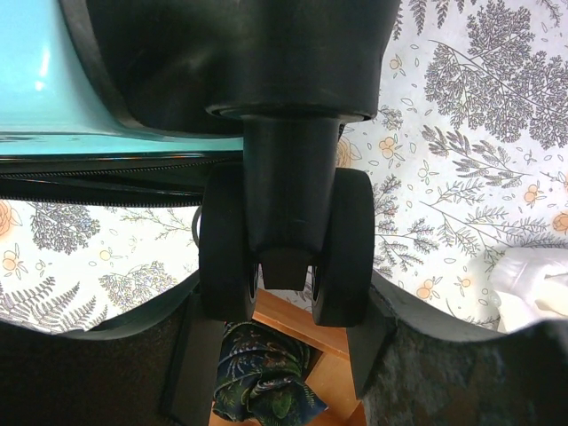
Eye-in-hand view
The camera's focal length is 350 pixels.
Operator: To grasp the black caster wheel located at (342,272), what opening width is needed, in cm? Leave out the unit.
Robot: 1.4
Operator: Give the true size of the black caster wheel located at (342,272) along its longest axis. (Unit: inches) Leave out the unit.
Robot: 2.0
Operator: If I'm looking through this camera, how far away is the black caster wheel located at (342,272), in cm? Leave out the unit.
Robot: 10.1
